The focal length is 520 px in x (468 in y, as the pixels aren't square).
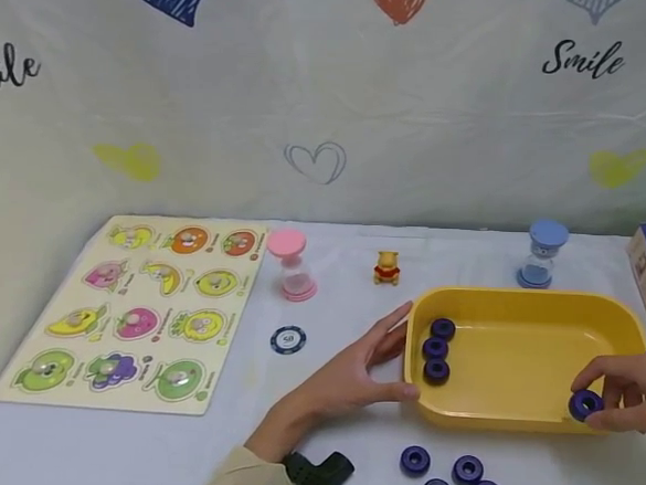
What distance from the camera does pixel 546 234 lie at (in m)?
0.554

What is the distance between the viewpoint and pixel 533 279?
0.608 meters

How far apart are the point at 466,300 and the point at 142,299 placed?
0.387 m

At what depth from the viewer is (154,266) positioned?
2.318ft

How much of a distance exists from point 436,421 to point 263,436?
16.9 cm

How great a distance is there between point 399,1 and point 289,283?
1.180 feet

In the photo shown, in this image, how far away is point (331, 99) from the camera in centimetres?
61.2

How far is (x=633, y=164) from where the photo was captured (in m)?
0.608

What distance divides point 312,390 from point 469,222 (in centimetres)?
35.7

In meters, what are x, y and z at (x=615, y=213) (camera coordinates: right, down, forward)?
(0.409, -0.046, 0.674)

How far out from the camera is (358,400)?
18.70 inches

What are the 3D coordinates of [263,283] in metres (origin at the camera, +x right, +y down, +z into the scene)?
(-0.071, 0.057, 0.667)

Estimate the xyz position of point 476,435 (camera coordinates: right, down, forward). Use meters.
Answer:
(0.151, 0.212, 0.489)

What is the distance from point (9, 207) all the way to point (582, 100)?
25.63 inches

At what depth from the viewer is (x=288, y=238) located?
589 mm

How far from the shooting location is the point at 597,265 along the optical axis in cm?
61.9

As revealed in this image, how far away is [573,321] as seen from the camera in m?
0.533

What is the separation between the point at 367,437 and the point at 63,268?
1.532 ft
